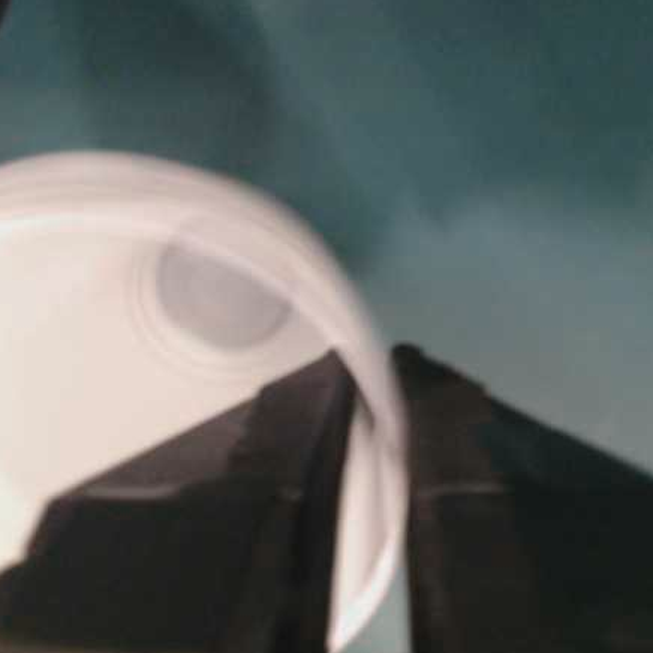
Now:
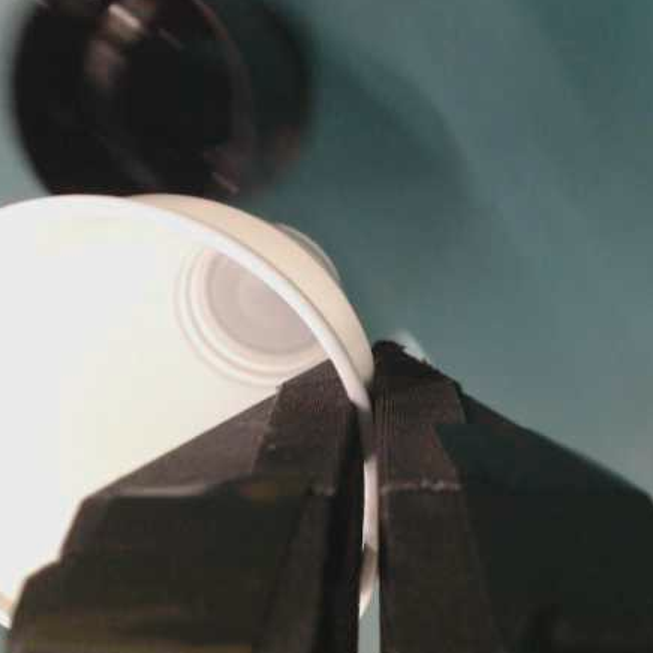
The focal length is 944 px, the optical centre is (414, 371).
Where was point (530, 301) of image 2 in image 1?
[386, 263]
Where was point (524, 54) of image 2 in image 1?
out of view
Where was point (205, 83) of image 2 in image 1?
out of view
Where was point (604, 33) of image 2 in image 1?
out of view
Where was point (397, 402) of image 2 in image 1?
on the gripper
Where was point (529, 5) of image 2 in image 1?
out of view
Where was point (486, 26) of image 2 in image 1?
out of view
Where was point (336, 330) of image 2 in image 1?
moved
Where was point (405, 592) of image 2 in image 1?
on the gripper
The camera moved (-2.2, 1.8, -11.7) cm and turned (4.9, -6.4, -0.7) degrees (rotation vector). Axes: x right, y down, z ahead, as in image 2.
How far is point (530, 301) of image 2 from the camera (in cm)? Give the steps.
In image 1: (386, 263)
Lens distortion: small
Corrected for the turn = (386, 263) rotated by (-4.9, 6.4, 0.7) degrees = (492, 344)
Shift in y = 344 - 301 = 43 px
Pixels from centre = 344 - 371 = -27 px
Depth = (focal length * move down - pixels from centre * move ahead) / shift = (944 * 1.8 - (-27) * (-11.7)) / 43 = (1699.2 - 315.9) / 43 = 1383.3 / 43 = 32.2 cm
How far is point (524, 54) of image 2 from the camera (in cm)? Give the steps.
In image 1: out of view, so can't triangulate
Estimated depth: about 29.0 cm
